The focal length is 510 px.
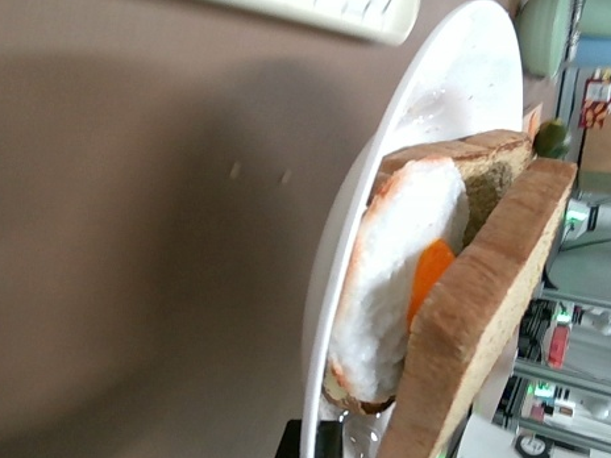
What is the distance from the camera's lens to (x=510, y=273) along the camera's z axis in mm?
159

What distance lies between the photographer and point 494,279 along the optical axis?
15.8cm

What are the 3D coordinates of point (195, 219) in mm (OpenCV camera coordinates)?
(-45, -4, 213)

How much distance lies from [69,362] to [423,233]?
0.125 m

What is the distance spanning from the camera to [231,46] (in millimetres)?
216

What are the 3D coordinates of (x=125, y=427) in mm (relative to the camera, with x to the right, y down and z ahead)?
(-68, 76, 195)

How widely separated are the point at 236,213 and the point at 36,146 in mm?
95

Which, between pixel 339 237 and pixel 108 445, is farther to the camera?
pixel 108 445

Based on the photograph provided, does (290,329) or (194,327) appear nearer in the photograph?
(194,327)

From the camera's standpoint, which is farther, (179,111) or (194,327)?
(194,327)

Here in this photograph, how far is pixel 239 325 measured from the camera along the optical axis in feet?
0.807

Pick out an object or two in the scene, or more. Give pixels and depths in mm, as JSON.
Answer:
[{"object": "fried egg", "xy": [391, 282], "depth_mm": 160}, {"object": "plate", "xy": [444, 82], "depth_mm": 196}]

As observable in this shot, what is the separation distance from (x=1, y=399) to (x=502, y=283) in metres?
0.155

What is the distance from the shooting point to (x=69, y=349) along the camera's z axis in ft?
0.559

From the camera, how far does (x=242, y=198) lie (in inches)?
9.34

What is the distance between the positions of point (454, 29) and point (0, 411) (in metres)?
0.180

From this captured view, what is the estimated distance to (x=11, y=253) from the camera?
0.150 m

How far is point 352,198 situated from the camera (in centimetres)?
12.6
